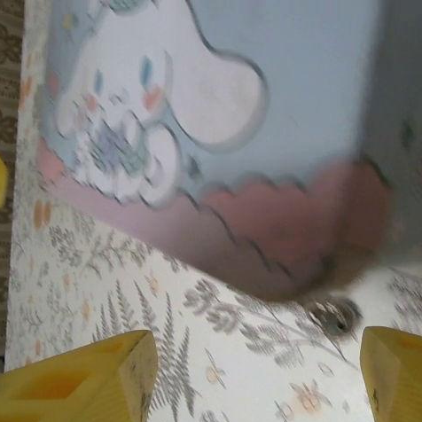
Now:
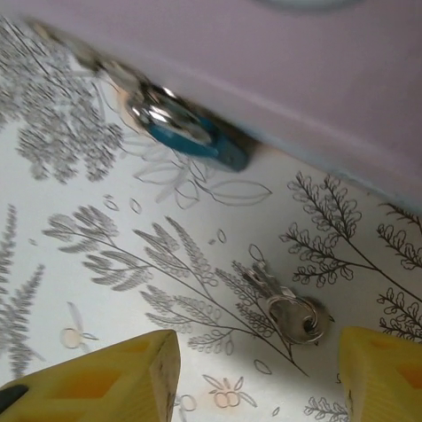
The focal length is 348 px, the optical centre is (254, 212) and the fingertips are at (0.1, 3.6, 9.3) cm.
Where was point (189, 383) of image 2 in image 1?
[283, 393]
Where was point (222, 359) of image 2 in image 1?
[298, 368]
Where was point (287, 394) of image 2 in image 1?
[349, 389]
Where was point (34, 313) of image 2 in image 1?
[189, 362]
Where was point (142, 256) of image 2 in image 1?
[234, 303]
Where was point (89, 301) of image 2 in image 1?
[215, 345]
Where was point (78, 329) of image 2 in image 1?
[213, 367]
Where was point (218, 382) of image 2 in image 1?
[300, 387]
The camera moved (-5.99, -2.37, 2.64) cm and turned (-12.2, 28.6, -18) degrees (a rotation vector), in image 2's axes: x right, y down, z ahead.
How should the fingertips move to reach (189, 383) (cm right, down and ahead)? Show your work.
In image 1: (283, 393)
Lens distortion: small
Without the rotation = (283, 393) rotated by (12.2, -28.6, 18) degrees = (57, 295)
Parallax in x = 57 - 189 = -132 px
Pixels from centre = 57 - 254 = -197 px
Depth = (focal length · move right - pixels from centre · move ahead) / parallax = (348 · (-5.99) - (-197) · 2.64) / (-132) = (-2084.52 - (-520.08)) / (-132) = -1564.44 / (-132) = 11.9 cm
Right of the camera = (x - centre x) · depth / focal length = (189 - 254) · 11.9 / 348 = -2.2 cm
Down from the camera = (y - centre y) · depth / focal length = (383 - 212) · 11.9 / 348 = 5.8 cm
Offset = (right, down, depth) - fingertips = (-2.2, 5.8, 11.9) - (0.1, 3.6, 9.3) = (-2.3, 2.2, 2.6) cm
Between the fingers? no
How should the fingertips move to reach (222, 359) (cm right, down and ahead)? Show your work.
In image 1: (298, 368)
Lens distortion: small
Without the rotation = (298, 368) rotated by (12.2, -28.6, 18) degrees = (81, 274)
Parallax in x = 81 - 222 = -141 px
Pixels from centre = 81 - 254 = -173 px
Depth = (focal length · move right - pixels from centre · move ahead) / parallax = (348 · (-5.99) - (-173) · 2.64) / (-141) = (-2084.52 - (-456.72)) / (-141) = -1627.8 / (-141) = 11.5 cm
Right of the camera = (x - centre x) · depth / focal length = (222 - 254) · 11.5 / 348 = -1.1 cm
Down from the camera = (y - centre y) · depth / focal length = (359 - 212) · 11.5 / 348 = 4.9 cm
Offset = (right, down, depth) - fingertips = (-1.1, 4.9, 11.5) - (0.1, 3.6, 9.3) = (-1.2, 1.3, 2.2) cm
Between the fingers? no
